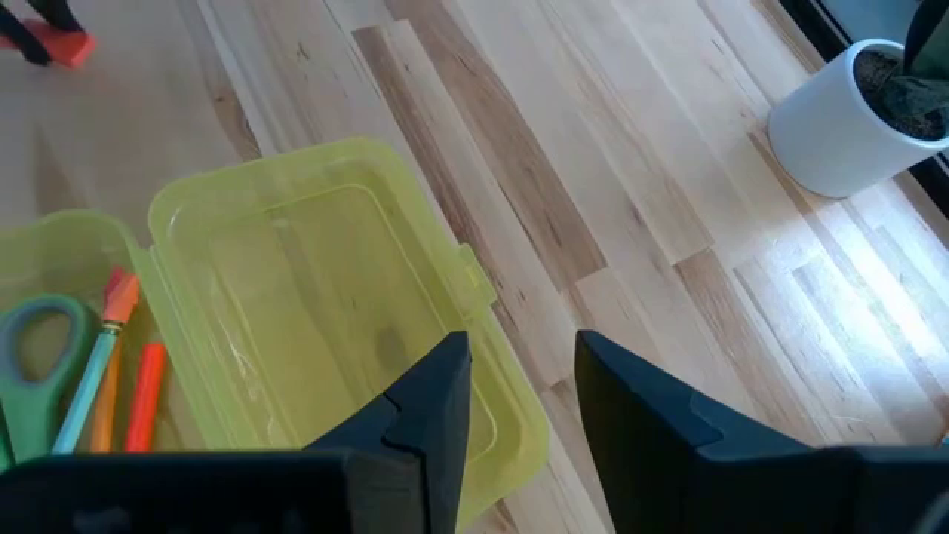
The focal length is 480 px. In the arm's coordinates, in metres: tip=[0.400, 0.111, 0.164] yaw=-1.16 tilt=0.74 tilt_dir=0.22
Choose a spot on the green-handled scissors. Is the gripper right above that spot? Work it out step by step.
Green-handled scissors: pixel (36, 349)
Spot straight below the gripper: (450, 410)
Offset right in the image ≈ -0.208 m
Offset up in the image ≈ 0.023 m
Image right, in the arm's axes = (cos(yaw), sin(yaw)) = (cos(-1.16), sin(-1.16)) = (0.399, -0.917)
Image up, in the arm's axes = (-sin(yaw), cos(yaw)) = (0.917, 0.399)
Move = offset right × image right + offset up × image up = -0.208 × (0.399, -0.917) + 0.023 × (0.917, 0.399) = (-0.062, 0.200) m
Target = tip + move = (0.400, 0.111) + (-0.062, 0.200) = (0.338, 0.311) m
Length of the move = √((-0.062)² + 0.200²) = 0.209 m
Lined up (within 0.02 m)? 0.209 ≥ 0.02, so no
